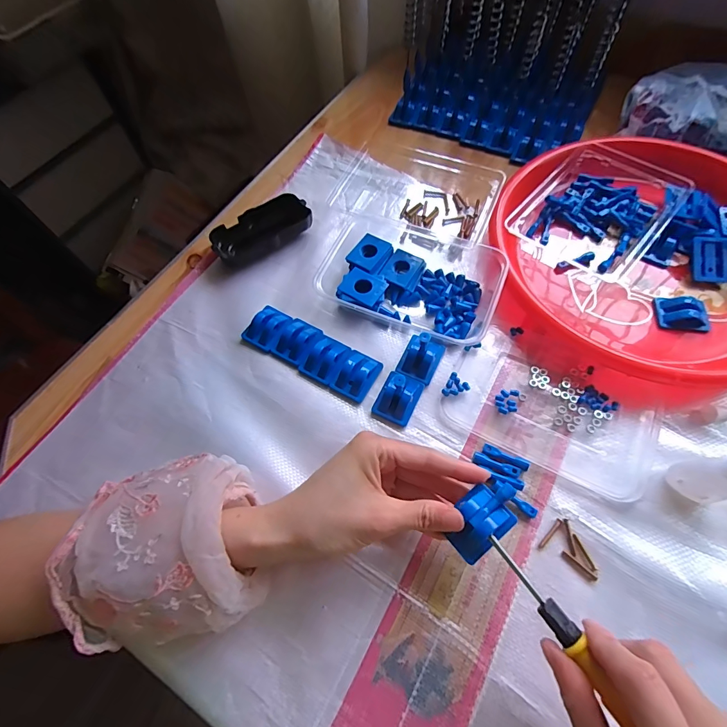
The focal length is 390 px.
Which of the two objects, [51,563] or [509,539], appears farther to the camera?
[509,539]

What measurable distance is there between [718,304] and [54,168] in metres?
1.221

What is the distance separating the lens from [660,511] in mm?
301

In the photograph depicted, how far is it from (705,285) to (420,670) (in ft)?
1.428

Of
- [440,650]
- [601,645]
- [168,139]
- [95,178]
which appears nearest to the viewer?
[601,645]

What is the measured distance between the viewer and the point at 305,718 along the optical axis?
0.830 feet

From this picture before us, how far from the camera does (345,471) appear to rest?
0.261 m

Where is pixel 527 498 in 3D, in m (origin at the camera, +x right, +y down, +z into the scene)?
(0.130, 0.107, 0.310)

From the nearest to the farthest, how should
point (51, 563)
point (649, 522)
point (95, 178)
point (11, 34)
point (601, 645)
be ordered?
point (601, 645)
point (51, 563)
point (649, 522)
point (11, 34)
point (95, 178)

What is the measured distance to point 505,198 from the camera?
1.368 feet

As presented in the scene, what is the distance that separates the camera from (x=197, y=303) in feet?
1.350

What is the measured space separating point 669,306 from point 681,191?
143mm

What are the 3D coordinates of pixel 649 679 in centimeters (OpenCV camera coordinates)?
(13.0, 14.4, 17.8)

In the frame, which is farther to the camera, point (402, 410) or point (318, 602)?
point (402, 410)

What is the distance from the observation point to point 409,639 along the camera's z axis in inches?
10.62

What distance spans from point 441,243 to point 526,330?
0.443 feet

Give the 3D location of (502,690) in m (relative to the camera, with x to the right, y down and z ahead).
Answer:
(0.091, 0.213, 0.255)

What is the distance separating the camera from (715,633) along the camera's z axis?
0.261 metres

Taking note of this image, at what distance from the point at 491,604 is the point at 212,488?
0.690 feet

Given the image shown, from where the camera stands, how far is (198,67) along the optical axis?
1024mm

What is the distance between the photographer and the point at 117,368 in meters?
0.383

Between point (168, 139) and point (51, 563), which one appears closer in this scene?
point (51, 563)

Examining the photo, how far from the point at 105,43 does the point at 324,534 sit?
1.159 meters
